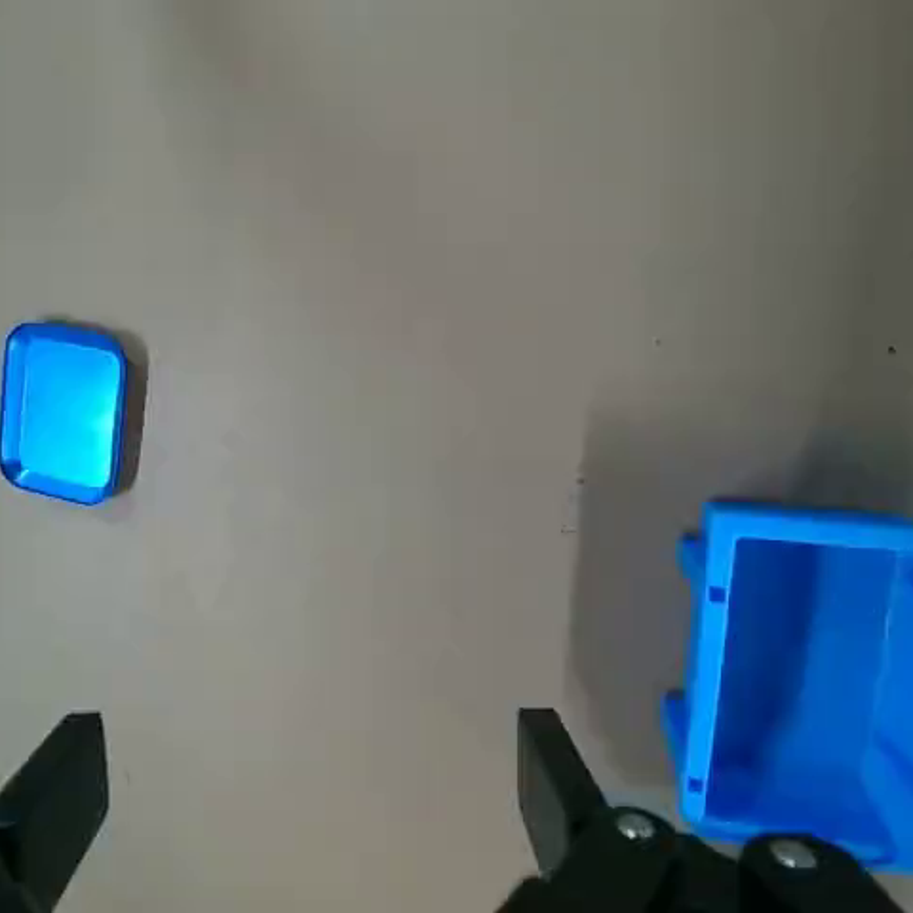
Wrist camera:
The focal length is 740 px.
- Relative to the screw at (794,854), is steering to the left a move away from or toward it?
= away from
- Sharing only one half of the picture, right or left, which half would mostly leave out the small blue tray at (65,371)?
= right
